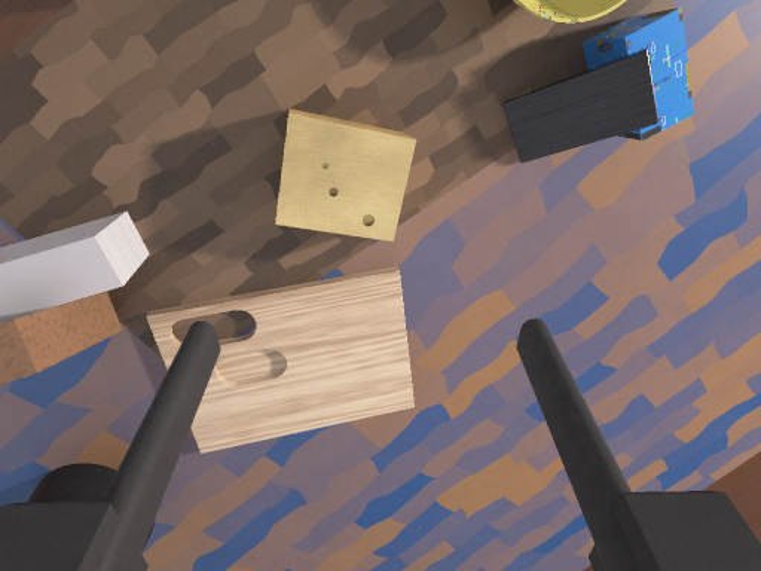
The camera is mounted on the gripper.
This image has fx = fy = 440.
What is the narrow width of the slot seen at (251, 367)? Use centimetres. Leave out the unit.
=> 3.1
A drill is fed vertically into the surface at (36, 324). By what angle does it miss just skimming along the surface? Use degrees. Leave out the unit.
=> 0
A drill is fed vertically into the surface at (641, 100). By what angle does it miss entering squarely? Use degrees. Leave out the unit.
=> 35
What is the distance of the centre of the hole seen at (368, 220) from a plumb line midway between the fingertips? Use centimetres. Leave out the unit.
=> 4.1
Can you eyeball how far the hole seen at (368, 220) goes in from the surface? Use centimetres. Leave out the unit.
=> 0.7
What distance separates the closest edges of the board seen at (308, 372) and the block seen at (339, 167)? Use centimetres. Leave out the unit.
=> 4.1
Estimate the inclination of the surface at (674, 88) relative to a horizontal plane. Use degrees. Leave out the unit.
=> 0
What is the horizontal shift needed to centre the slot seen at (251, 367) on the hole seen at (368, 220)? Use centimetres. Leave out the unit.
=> 17.1
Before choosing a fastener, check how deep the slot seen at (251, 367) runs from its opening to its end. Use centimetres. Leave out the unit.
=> 0.7
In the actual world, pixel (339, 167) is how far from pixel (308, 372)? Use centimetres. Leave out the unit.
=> 19.5
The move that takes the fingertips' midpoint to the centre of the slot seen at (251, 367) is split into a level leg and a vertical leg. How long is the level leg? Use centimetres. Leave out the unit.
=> 18.2
